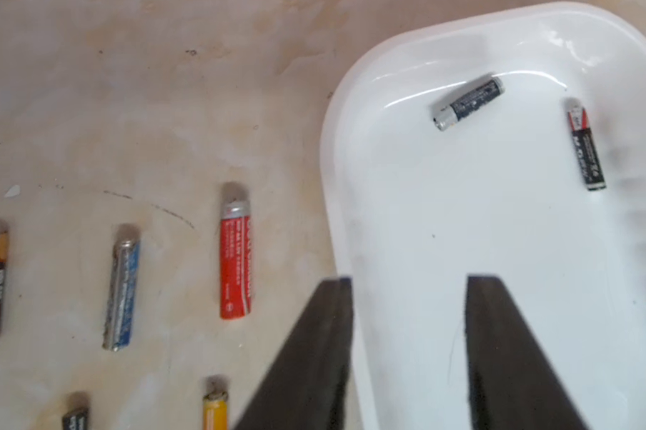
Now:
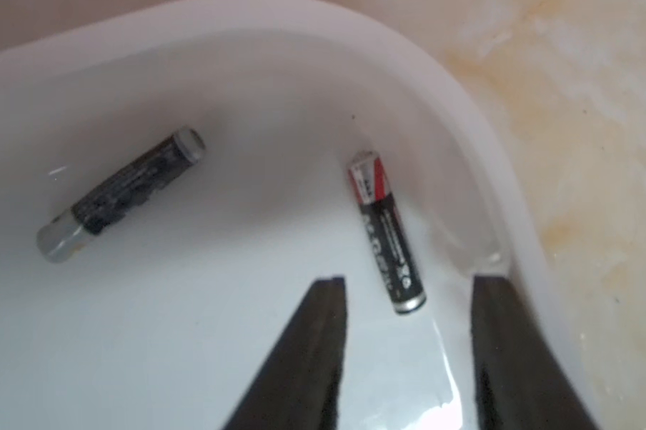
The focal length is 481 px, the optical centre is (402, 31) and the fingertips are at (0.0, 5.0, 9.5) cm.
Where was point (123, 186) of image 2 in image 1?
[473, 98]
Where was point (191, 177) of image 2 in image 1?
[497, 101]
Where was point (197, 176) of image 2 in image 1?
[499, 101]
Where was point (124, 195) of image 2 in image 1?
[474, 102]
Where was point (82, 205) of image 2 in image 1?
[455, 104]
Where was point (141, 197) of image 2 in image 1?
[479, 106]
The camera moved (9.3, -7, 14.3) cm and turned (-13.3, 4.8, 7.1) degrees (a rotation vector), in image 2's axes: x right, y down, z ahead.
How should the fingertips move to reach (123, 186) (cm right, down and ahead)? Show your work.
Match in image 1: (473, 98)
Lens distortion: small
Without the rotation = (473, 98) rotated by (13.3, -4.8, -7.1) degrees = (433, -21)
Parallax in x = 433 - 123 = 310 px
Pixels from centre = 433 - 402 = 31 px
Depth = (focal length * move right - pixels from centre * move ahead) / parallax = (481 * 9.3 - 31 * 14.3) / 310 = (4473.3 - 443.3) / 310 = 4030 / 310 = 13.0 cm
Right of the camera ~ -7.6 cm
Down from the camera ~ 3.9 cm
Offset = (right, down, depth) - fingertips = (-7.6, 3.9, 13.0) - (0.0, 5.0, 9.5) = (-7.6, -1.1, 3.5) cm
Is that point where the fingertips would close? no
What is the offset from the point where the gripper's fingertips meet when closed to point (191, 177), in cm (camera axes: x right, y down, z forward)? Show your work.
Match in image 1: (497, 101)
Lens distortion: small
Without the rotation = (497, 101) rotated by (13.3, -4.8, -7.1) degrees = (456, -21)
Parallax in x = 456 - 191 = 265 px
Pixels from centre = 456 - 402 = 54 px
Depth = (focal length * move right - pixels from centre * move ahead) / parallax = (481 * 9.3 - 54 * 14.3) / 265 = (4473.3 - 772.2) / 265 = 3701.1 / 265 = 14.0 cm
Right of the camera ~ -6.1 cm
Down from the camera ~ 4.0 cm
Offset = (right, down, depth) - fingertips = (-6.1, 4.0, 14.0) - (0.0, 5.0, 9.5) = (-6.1, -1.0, 4.5) cm
Is that point where the fingertips would close? no
